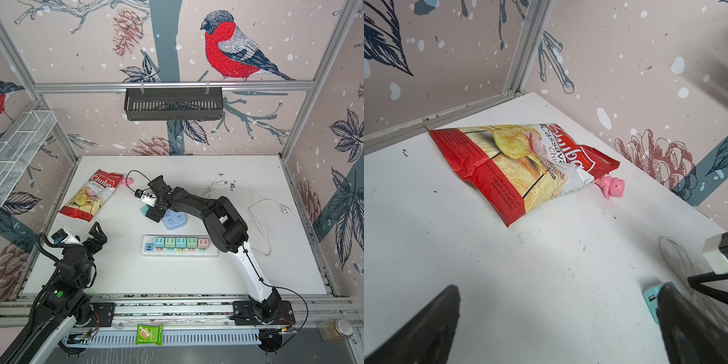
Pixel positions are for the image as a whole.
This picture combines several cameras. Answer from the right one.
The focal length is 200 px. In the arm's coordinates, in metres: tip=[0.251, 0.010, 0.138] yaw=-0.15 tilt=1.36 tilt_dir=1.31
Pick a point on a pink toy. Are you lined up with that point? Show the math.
Pink toy: pixel (612, 188)
Spot straight below the gripper: (481, 360)
Gap right in the image ≈ 0.184 m
Gap up in the image ≈ 0.256 m
Image right, in the arm's axes = (cos(yaw), sin(yaw)) = (cos(-0.15), sin(-0.15)) = (0.989, -0.149)
Image up, in the arm's axes = (-sin(yaw), cos(yaw)) = (0.149, 0.989)
Move = gap right × image right + gap up × image up = 0.184 × (0.989, -0.149) + 0.256 × (0.149, 0.989) = (0.220, 0.226) m
Target = tip + move = (0.251, 0.010) + (0.220, 0.226) = (0.471, 0.236) m
Length of the move = √(0.220² + 0.226²) = 0.315 m
Lined up (within 0.02 m)? 0.315 ≥ 0.02, so no
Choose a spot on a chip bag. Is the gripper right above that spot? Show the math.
Chip bag: pixel (519, 163)
Spot straight below the gripper: (481, 360)
Gap right in the image ≈ -0.012 m (as if seen from straight overhead; perspective puts the point's pixel right of the landing spot)
Gap up in the image ≈ 0.175 m
Image right, in the arm's axes = (cos(yaw), sin(yaw)) = (cos(-0.15), sin(-0.15)) = (0.989, -0.149)
Image up, in the arm's axes = (-sin(yaw), cos(yaw)) = (0.149, 0.989)
Move = gap right × image right + gap up × image up = -0.012 × (0.989, -0.149) + 0.175 × (0.149, 0.989) = (0.014, 0.175) m
Target = tip + move = (0.251, 0.010) + (0.014, 0.175) = (0.265, 0.185) m
Length of the move = √(0.014² + 0.175²) = 0.176 m
Lined up (within 0.02 m)? 0.176 ≥ 0.02, so no
